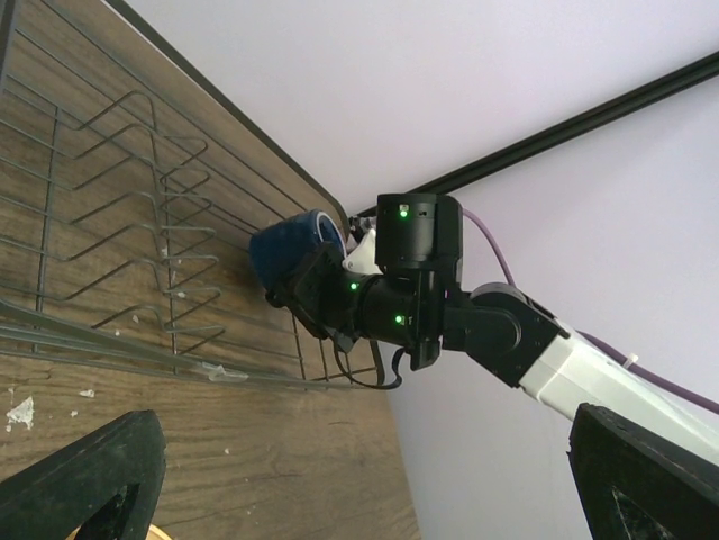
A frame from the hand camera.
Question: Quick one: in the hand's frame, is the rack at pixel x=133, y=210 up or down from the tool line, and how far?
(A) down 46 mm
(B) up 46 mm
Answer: (A) down 46 mm

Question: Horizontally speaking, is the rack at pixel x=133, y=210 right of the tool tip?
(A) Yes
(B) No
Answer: (B) No

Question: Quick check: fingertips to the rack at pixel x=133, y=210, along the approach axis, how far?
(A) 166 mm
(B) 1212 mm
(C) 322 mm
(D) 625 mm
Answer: (C) 322 mm

